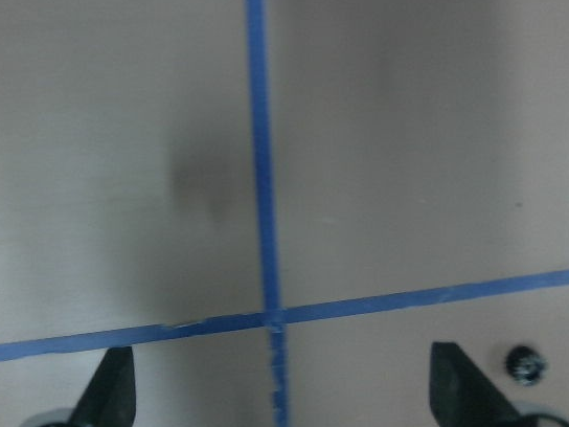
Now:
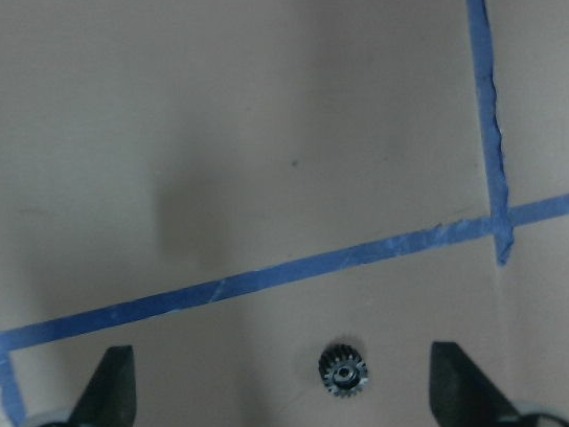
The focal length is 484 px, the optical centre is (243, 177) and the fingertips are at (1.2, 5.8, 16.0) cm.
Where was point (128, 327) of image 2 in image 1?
[373, 315]
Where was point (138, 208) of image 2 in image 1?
[398, 230]
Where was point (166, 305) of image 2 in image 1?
[407, 301]
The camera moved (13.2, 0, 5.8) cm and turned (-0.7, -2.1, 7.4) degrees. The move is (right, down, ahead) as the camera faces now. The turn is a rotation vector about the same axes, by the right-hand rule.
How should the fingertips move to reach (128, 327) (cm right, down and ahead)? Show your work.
Match in image 1: (373, 315)
Lens distortion: small
Without the rotation = (373, 315) rotated by (0.7, 2.1, -7.4) degrees = (408, 291)
Disparity in x = 408 - 128 = 280 px
Pixels from centre = 408 - 243 = 165 px
Depth = (focal length * move right - pixels from centre * move ahead) / disparity = (484 * 13.2 - 165 * 5.8) / 280 = (6388.8 - 957) / 280 = 5431.8 / 280 = 19.4 cm
Right of the camera = (x - centre x) * depth / focal length = (128 - 243) * 19.4 / 484 = -4.6 cm
Down from the camera = (y - centre y) * depth / focal length = (327 - 177) * 19.4 / 484 = 6.0 cm
Offset = (right, down, depth) - fingertips = (-4.6, 6.0, 19.4) - (1.2, 5.8, 16.0) = (-5.8, 0.2, 3.4) cm
Would the fingertips close on that exact spot? no
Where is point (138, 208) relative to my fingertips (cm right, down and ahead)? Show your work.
Match in image 1: (398, 230)
Lens distortion: small
Without the rotation = (398, 230) rotated by (0.7, 2.1, -7.4) degrees = (423, 203)
Disparity in x = 423 - 138 = 285 px
Pixels from centre = 423 - 243 = 180 px
Depth = (focal length * move right - pixels from centre * move ahead) / disparity = (484 * 13.2 - 180 * 5.8) / 285 = (6388.8 - 1044) / 285 = 5344.8 / 285 = 18.8 cm
Right of the camera = (x - centre x) * depth / focal length = (138 - 243) * 18.8 / 484 = -4.1 cm
Down from the camera = (y - centre y) * depth / focal length = (208 - 177) * 18.8 / 484 = 1.2 cm
Offset = (right, down, depth) - fingertips = (-4.1, 1.2, 18.8) - (1.2, 5.8, 16.0) = (-5.3, -4.6, 2.8) cm
Would the fingertips close on that exact spot? no
